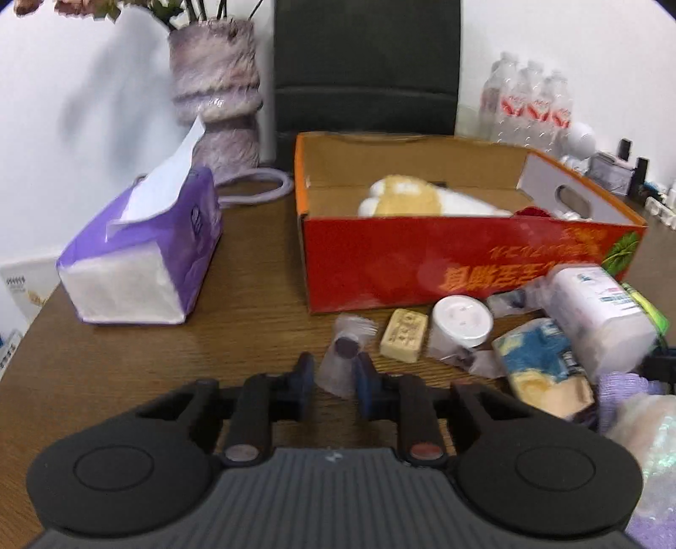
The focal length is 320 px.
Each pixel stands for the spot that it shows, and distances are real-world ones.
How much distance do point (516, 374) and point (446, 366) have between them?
1.70 inches

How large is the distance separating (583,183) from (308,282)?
35.3cm

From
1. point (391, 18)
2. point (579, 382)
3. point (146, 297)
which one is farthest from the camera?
point (391, 18)

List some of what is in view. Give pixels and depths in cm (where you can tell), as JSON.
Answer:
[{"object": "purple tissue pack", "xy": [144, 258], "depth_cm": 16.7}, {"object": "white jar", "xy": [463, 321], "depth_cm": 19.2}, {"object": "plush toy", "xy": [406, 199], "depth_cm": 22.8}, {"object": "vase", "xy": [216, 97], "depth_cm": 34.6}, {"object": "red cardboard box", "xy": [423, 258], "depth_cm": 18.3}, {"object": "clear-wrapped dark candy", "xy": [344, 355]}]

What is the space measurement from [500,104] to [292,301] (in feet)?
1.645

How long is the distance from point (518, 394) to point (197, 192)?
0.872 feet

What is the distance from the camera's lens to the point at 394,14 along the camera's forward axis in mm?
304

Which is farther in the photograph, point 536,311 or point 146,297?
point 536,311

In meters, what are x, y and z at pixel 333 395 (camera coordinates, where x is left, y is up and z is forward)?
(0.001, -0.060, 0.162)

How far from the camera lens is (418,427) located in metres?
0.070

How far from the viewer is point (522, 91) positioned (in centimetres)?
41.4

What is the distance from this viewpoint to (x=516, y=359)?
0.522 feet

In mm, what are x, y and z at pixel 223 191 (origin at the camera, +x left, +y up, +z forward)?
(150, 123, 394)

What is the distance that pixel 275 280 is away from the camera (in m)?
0.244

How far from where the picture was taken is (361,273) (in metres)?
0.185

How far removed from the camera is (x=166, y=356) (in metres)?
0.183

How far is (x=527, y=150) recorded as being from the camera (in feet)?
1.213

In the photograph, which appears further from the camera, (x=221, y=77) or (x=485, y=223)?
(x=221, y=77)
